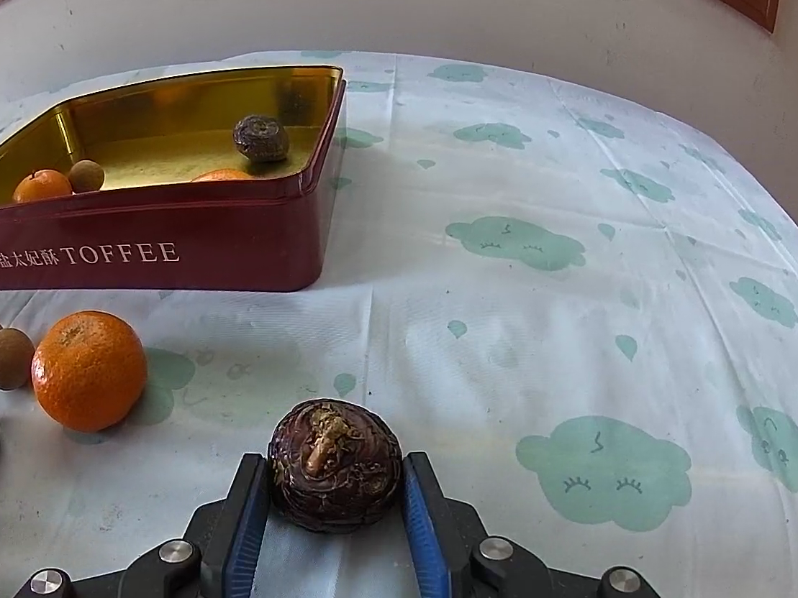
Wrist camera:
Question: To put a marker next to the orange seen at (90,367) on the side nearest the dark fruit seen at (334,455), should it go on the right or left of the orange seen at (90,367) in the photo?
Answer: right

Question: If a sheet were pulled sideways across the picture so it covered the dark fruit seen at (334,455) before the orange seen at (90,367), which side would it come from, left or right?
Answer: right

